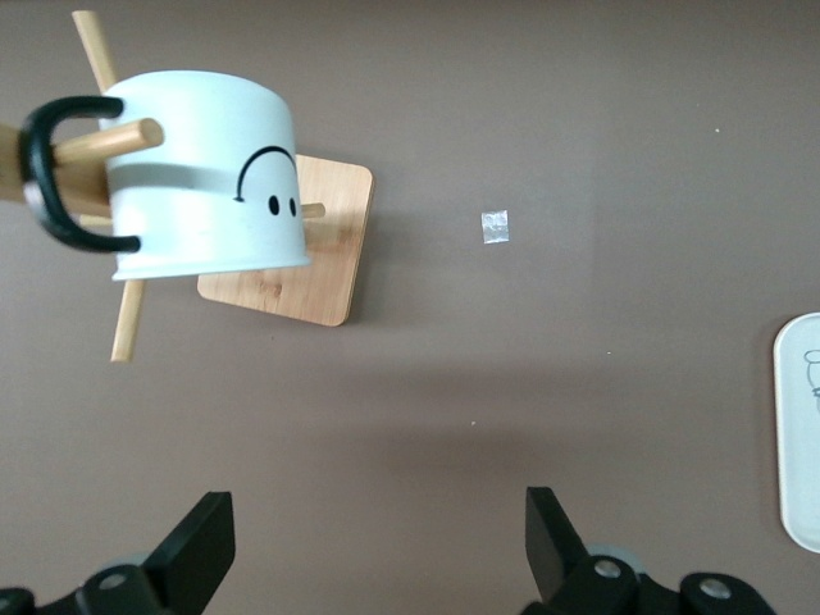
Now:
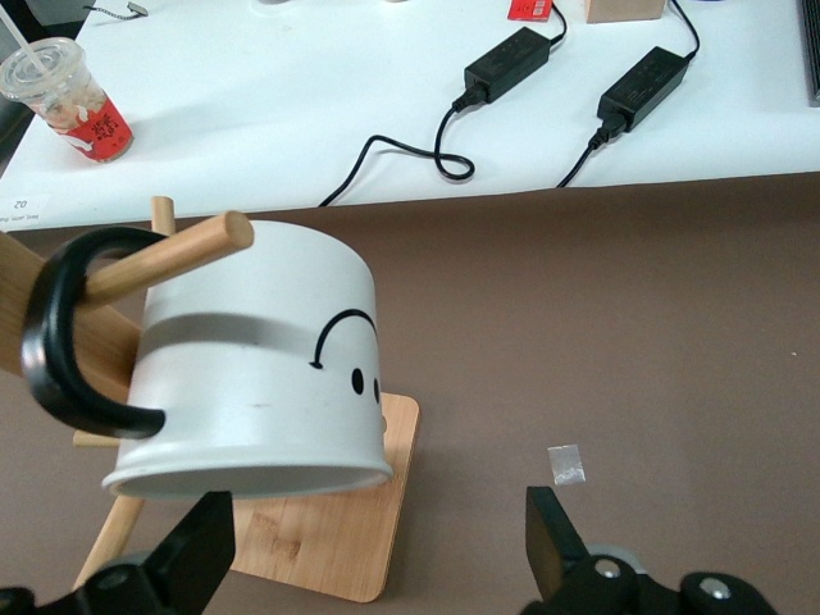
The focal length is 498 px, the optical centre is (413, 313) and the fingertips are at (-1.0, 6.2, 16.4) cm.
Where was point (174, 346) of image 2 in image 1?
[133, 188]
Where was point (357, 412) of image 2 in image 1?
[276, 228]
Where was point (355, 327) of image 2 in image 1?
[269, 161]
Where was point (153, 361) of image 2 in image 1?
[121, 199]
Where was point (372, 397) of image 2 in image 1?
[288, 215]
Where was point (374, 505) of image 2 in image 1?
[337, 258]
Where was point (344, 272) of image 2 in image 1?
[254, 113]
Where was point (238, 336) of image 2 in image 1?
[178, 181]
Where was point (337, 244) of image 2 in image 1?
[246, 85]
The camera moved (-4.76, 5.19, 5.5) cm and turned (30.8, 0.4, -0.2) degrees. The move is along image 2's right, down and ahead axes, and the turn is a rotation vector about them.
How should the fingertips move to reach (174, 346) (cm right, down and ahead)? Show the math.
In image 1: (133, 188)
Lens distortion: small
With the camera's turn undone = (133, 188) rotated by (-30.8, -0.4, 0.2) degrees = (125, 462)
Shift in y = 462 − 346 = 116 px
Pixels from centre = 462 − 313 = 149 px
Depth = (focal length × move down − pixels from centre × move ahead) / shift = (498 × 5.19 − 149 × 5.5) / 116 = (2584.62 − 819.5) / 116 = 1765.12 / 116 = 15.2 cm
Right of the camera = (x − centre x) × depth / focal length = (174 − 413) × 15.2 / 498 = -7.3 cm
Down from the camera = (y − centre y) × depth / focal length = (346 − 313) × 15.2 / 498 = 1.0 cm
From the fingertips = (right, down, depth) − fingertips = (-7.3, 1.0, 15.2) − (-1.0, 6.2, 16.4) = (-6.3, -5.2, -1.2) cm
Would closing now pinch that exact spot? no
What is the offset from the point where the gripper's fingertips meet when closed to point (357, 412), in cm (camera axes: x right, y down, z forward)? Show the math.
In image 1: (276, 228)
Lens distortion: small
With the camera's turn undone = (276, 228) rotated by (-30.8, -0.4, 0.2) degrees = (264, 505)
Shift in x = 264 − 357 = -93 px
Pixels from centre = 264 − 413 = -149 px
Depth = (focal length × move right − pixels from centre × move ahead) / shift = (498 × (-4.76) − (-149) × 5.5) / (-93) = (-2370.48 − (-819.5)) / (-93) = -1550.98 / (-93) = 16.7 cm
Right of the camera = (x − centre x) × depth / focal length = (357 − 413) × 16.7 / 498 = -1.9 cm
Down from the camera = (y − centre y) × depth / focal length = (412 − 313) × 16.7 / 498 = 3.3 cm
From the fingertips = (right, down, depth) − fingertips = (-1.9, 3.3, 16.7) − (-1.0, 6.2, 16.4) = (-0.9, -2.9, 0.3) cm
Would closing now pinch that exact spot? no
